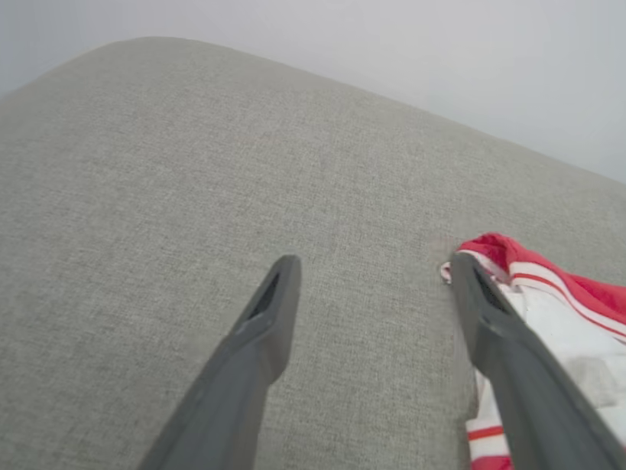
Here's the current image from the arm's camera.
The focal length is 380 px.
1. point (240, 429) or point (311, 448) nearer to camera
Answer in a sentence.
That's point (240, 429).
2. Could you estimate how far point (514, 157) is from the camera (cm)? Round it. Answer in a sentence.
I'd say 35 centimetres.
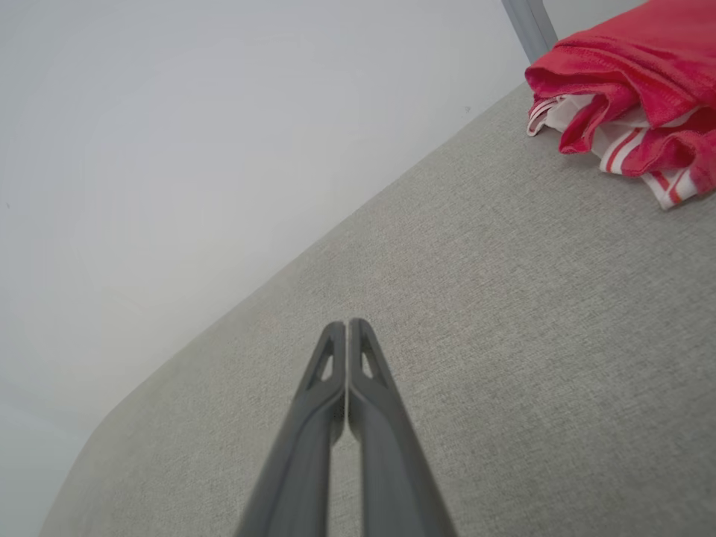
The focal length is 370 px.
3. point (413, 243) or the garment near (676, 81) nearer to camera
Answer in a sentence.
That's the garment near (676, 81).
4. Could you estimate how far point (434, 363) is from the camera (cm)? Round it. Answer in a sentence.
I'd say 21 centimetres.
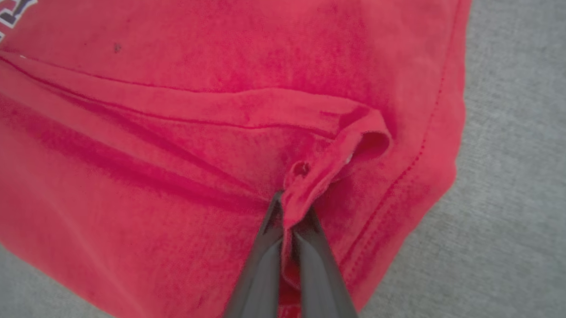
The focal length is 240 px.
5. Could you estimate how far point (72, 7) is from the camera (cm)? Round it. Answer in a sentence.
I'd say 12 centimetres.
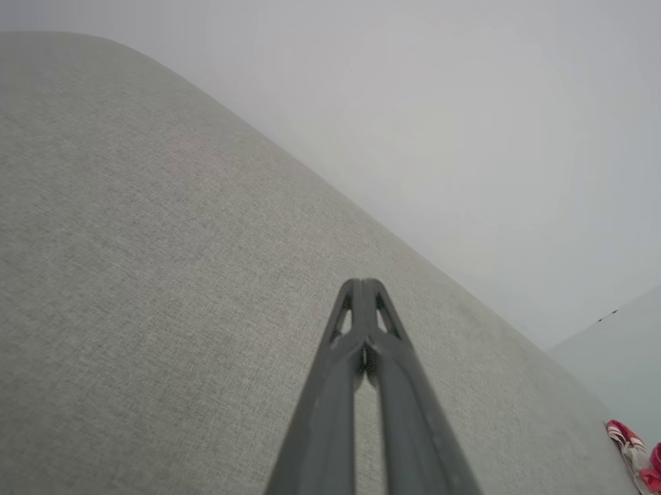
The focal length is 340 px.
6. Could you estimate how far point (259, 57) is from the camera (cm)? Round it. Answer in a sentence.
I'd say 53 centimetres.
